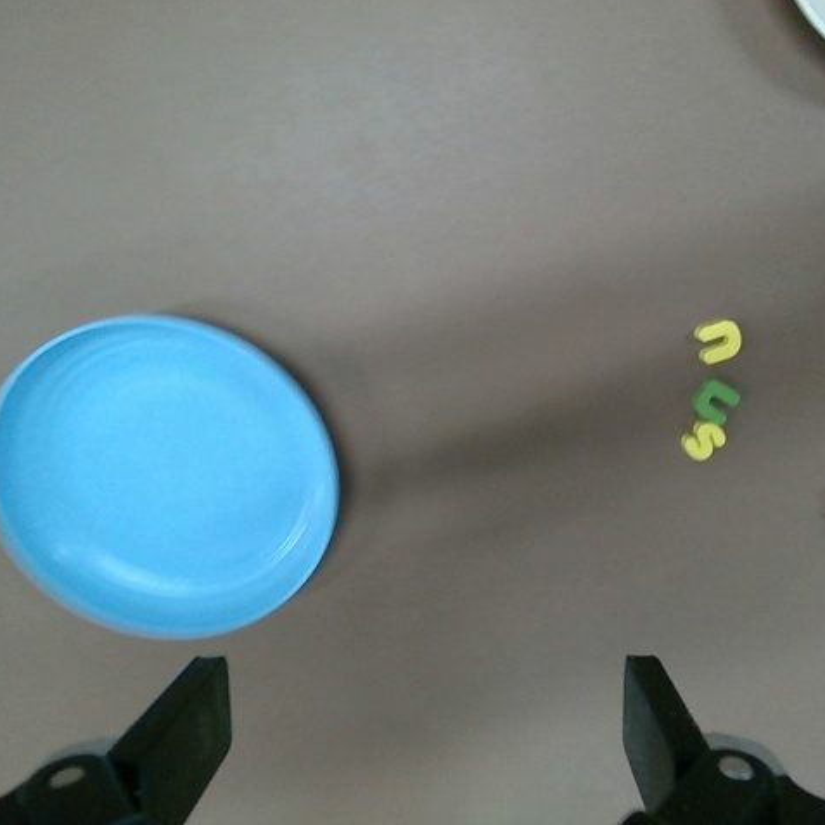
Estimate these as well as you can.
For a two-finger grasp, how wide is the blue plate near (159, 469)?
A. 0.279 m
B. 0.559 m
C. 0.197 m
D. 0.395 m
C.

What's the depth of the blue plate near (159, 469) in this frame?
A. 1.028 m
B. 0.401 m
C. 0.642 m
B.

